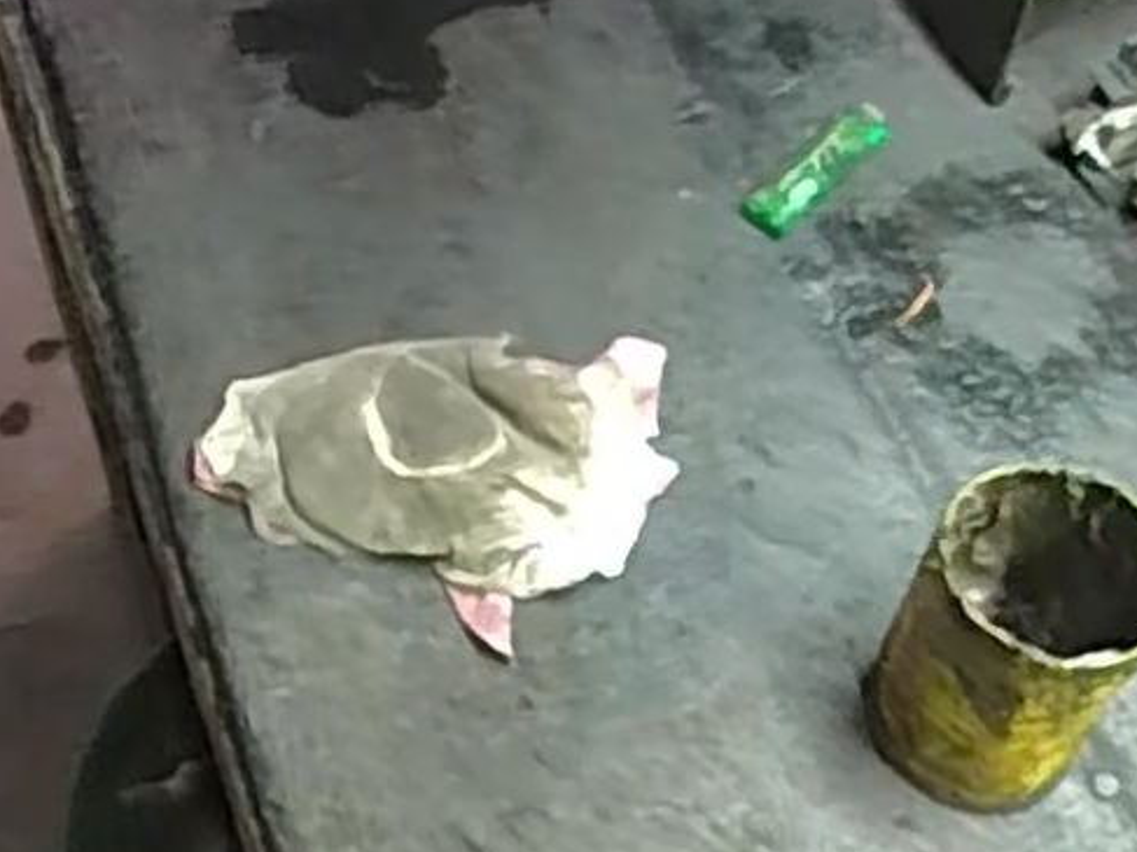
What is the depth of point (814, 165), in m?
0.73
